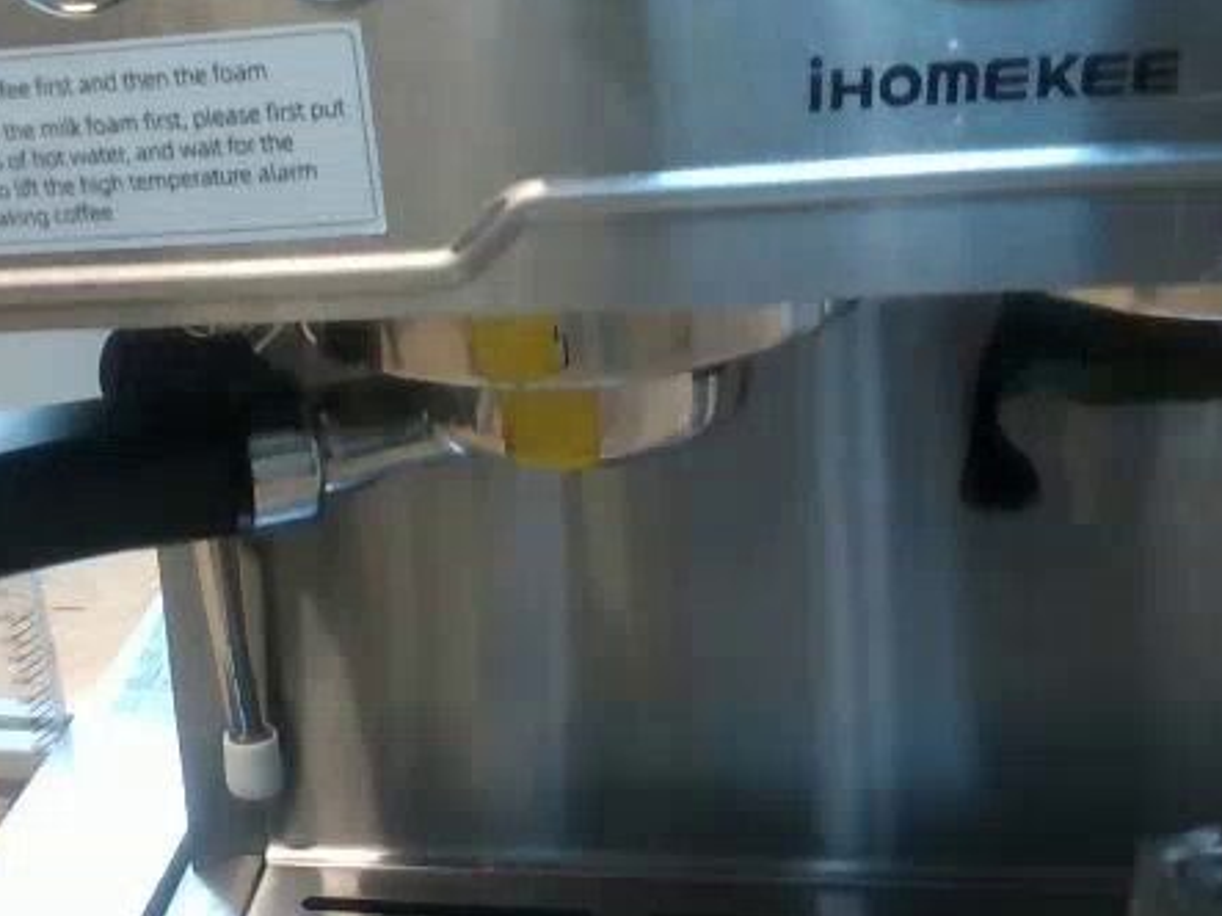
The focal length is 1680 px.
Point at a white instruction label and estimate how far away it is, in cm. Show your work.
Location: (108, 142)
Opposite edges: (89, 45), (104, 249)
Size in the image = sqrt((104 - 89)^2 + (249 - 45)^2) = 205 px
Actual size: about 2.5 cm
Depth = focal length * actual size / size in the image = 1680 * 2.5 / 205 = 20.5 cm
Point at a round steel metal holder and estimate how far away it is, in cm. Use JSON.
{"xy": [594, 406], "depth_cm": 26.2}
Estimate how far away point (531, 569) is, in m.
0.355
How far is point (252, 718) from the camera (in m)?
0.377
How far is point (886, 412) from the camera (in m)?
0.326
